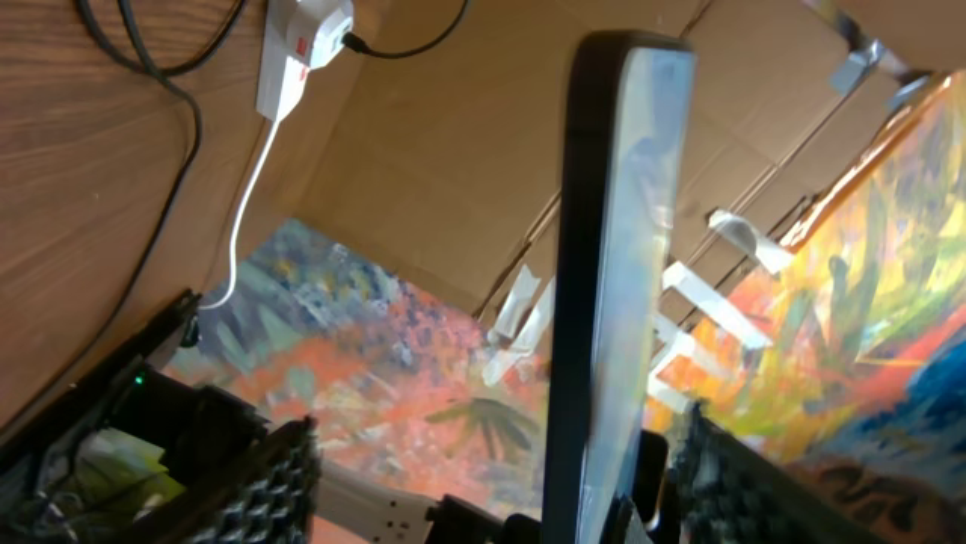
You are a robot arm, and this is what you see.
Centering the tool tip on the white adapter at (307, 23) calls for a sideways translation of 14.3 centimetres left.
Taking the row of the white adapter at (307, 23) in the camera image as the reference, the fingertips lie below it.
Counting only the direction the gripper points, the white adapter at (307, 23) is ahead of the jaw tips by 37.1 centimetres.
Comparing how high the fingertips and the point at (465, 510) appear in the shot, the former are higher.
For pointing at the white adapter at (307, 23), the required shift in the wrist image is up.
